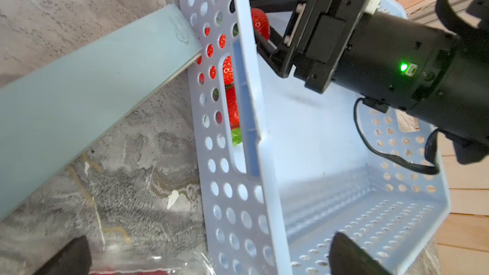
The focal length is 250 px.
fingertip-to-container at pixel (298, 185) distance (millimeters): 194
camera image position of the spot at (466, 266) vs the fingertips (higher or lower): lower
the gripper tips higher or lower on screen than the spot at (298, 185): lower
